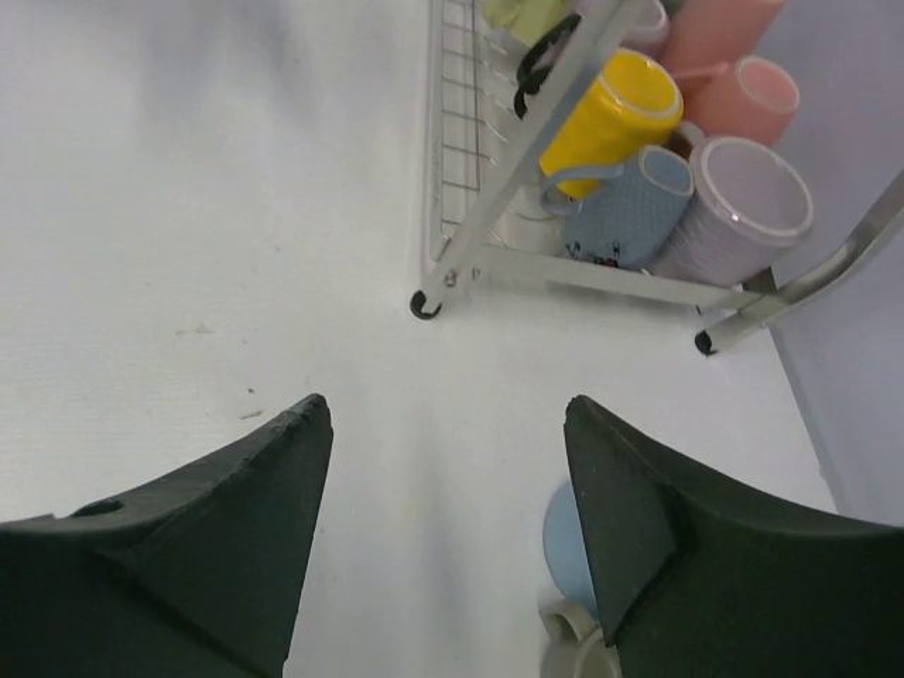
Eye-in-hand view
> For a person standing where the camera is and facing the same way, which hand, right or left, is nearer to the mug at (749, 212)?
right
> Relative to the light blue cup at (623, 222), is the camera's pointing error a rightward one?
no
